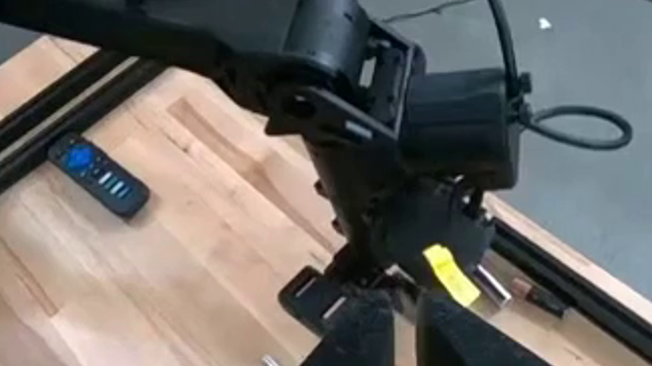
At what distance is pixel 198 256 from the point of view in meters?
0.62

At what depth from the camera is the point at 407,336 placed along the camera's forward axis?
0.54 metres

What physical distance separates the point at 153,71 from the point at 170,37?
42.3 cm

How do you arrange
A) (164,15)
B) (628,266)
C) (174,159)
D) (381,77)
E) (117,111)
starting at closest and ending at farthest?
(164,15)
(381,77)
(174,159)
(117,111)
(628,266)

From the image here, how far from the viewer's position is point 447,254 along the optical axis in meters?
0.42

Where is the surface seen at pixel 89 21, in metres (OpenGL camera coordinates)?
(-0.131, 0.090, -0.371)

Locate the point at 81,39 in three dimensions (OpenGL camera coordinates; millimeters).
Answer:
(-140, 82, -383)

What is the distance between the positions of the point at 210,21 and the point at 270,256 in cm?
29.0

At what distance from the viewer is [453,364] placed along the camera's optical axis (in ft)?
0.26

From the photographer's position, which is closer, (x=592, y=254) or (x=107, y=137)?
(x=107, y=137)

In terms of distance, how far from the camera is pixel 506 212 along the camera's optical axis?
57.5 centimetres

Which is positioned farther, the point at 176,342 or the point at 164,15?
the point at 176,342

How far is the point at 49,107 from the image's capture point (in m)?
0.75

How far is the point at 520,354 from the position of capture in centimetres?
7.9

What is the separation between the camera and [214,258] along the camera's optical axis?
24.23 inches

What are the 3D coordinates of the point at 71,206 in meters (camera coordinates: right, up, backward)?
(-0.262, -0.024, -0.683)

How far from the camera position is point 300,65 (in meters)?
0.35

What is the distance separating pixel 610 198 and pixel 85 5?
56.37 inches

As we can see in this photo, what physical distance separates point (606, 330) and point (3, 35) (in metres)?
2.32

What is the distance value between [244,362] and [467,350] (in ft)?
1.63

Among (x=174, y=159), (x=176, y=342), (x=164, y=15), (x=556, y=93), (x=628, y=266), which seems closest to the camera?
(x=164, y=15)

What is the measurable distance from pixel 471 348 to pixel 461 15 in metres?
2.05
